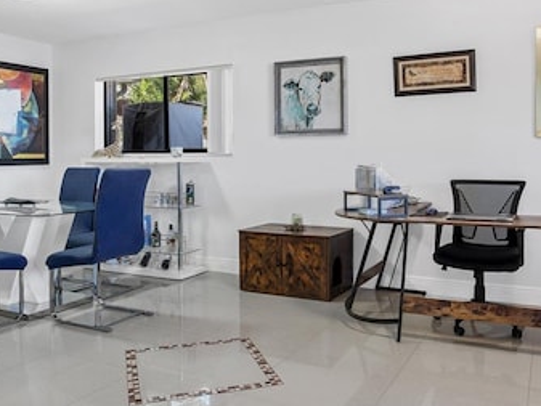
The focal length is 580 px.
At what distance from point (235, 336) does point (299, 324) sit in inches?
20.1

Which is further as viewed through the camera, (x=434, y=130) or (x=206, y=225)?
(x=206, y=225)

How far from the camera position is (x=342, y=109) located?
5.27 metres

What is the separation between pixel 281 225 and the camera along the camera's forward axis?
5468 mm

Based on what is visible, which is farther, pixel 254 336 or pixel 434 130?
pixel 434 130

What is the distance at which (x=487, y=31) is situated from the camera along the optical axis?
4697mm

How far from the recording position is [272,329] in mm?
3993

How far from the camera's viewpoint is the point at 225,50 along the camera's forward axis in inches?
231

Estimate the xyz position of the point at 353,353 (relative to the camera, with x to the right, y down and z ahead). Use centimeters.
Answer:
(51, 92, 347)

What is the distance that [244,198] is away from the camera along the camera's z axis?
5838mm

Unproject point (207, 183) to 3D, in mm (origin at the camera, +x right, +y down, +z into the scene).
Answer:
(-658, -199, 6059)

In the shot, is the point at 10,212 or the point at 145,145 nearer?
the point at 10,212

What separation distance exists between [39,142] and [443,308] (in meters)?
5.19

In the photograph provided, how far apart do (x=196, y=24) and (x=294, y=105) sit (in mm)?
1437

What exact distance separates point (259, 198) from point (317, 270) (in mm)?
1260

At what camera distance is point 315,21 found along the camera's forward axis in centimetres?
538

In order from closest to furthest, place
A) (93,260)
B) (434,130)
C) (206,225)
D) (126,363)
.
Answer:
(126,363) < (93,260) < (434,130) < (206,225)

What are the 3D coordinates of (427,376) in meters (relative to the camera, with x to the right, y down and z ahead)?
(0.85, 0.94, 3.08)

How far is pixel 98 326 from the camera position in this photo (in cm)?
404

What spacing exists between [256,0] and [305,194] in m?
1.81

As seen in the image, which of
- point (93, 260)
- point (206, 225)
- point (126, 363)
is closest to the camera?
point (126, 363)

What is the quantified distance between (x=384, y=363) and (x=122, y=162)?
417 cm

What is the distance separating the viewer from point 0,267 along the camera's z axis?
3.88 meters
